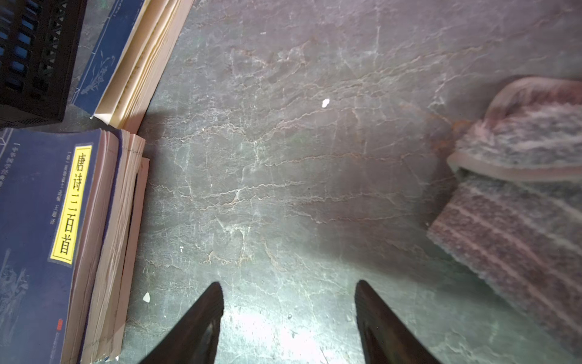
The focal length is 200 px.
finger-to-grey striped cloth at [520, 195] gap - 12.5 centimeters
